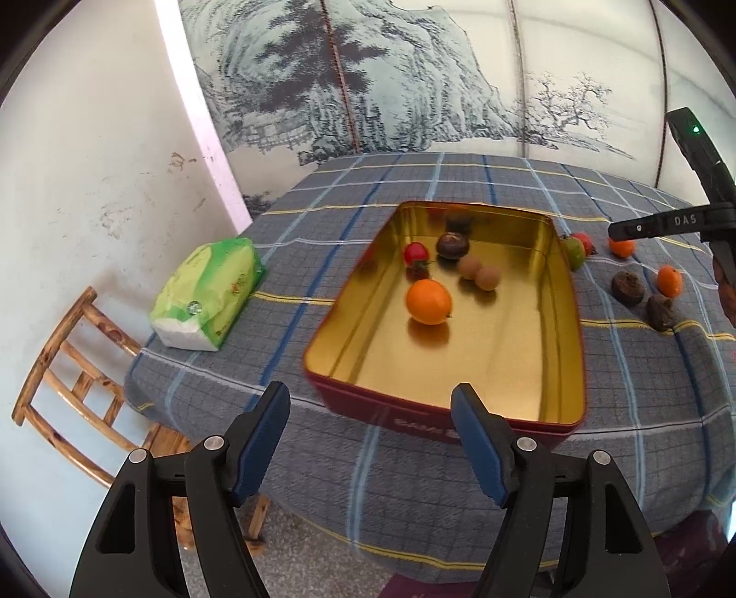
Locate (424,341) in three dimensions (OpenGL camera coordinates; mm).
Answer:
(46, -25, -231)

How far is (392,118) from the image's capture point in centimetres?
66.0

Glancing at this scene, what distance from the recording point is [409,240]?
332 millimetres

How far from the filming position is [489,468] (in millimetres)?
67

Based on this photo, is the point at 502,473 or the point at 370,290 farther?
the point at 370,290

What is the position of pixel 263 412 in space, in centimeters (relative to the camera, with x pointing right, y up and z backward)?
(-3.6, -3.4, -8.7)

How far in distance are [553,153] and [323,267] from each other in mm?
755

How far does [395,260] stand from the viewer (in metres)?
0.310

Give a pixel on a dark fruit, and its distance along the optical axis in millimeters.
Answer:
[452,244], 281 millimeters

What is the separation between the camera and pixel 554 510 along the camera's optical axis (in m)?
0.115

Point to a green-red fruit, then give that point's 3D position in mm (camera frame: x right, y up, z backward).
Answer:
[575, 251], at (218, 63, -236)

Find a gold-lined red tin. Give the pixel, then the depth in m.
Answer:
(559, 295), 0.206 m

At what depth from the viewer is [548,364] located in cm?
19.0

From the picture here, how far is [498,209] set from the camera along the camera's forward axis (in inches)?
10.66

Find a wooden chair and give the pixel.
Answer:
(74, 368)

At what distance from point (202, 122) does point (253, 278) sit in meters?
0.882

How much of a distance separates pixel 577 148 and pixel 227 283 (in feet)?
2.965

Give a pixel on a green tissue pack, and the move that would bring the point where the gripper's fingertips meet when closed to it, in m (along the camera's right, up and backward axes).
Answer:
(207, 295), offset (-0.163, 0.051, -0.123)

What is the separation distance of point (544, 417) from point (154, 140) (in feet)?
3.694

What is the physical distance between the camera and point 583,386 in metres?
0.122

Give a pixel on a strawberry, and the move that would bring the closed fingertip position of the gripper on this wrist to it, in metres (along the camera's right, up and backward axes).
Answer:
[415, 253], offset (0.047, 0.092, -0.146)

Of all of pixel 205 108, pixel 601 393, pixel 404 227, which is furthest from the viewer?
pixel 205 108
